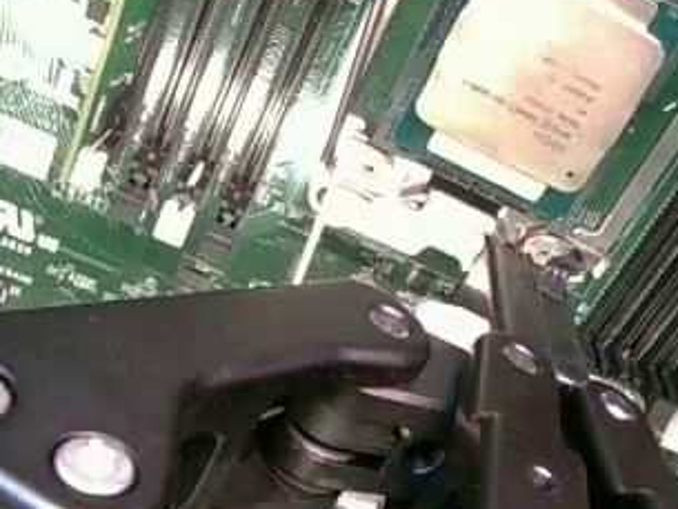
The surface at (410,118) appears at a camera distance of 196 millimeters.
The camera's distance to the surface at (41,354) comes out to 80 millimeters.
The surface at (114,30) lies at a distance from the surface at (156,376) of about 99 millimeters.
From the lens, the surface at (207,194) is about 202 millimeters away.
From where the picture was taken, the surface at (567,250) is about 207 millimeters away.
